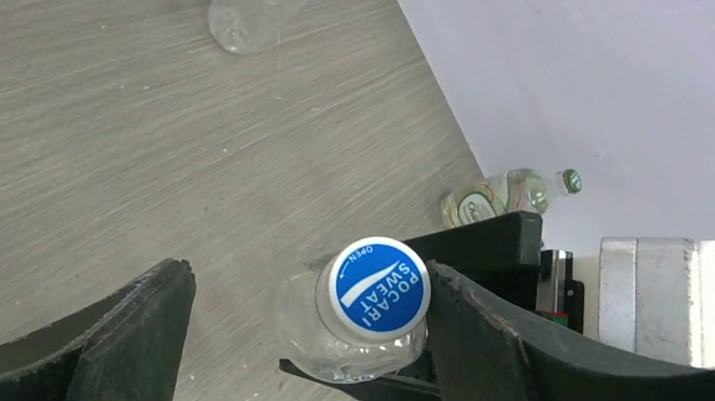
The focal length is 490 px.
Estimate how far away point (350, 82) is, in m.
0.602
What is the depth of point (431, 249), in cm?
22.3
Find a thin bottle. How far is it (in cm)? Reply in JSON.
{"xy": [522, 189], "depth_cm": 55.9}
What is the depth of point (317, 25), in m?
0.591
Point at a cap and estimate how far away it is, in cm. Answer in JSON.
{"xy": [379, 280], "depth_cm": 13.6}
